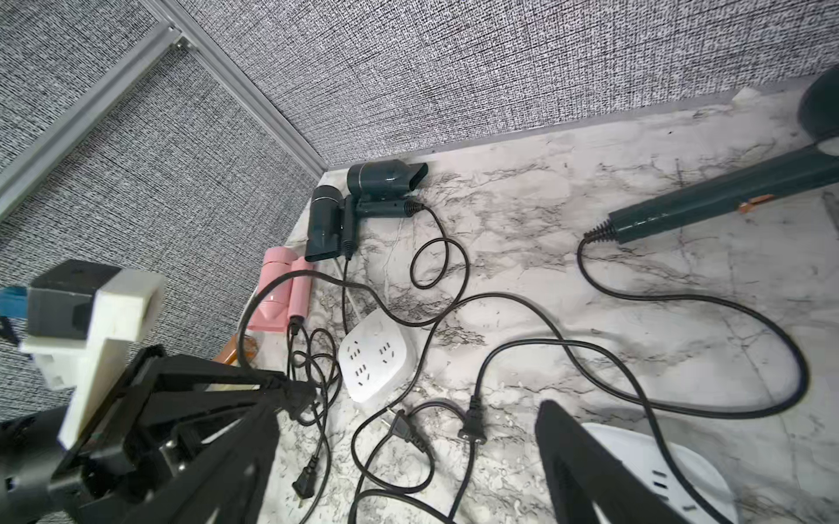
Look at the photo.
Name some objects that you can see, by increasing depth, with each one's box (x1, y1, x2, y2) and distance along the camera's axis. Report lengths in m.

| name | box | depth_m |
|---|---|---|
| white power strip | [582, 423, 739, 524] | 0.220 |
| white power strip | [338, 309, 417, 407] | 0.390 |
| pink hair dryer | [248, 247, 313, 332] | 0.559 |

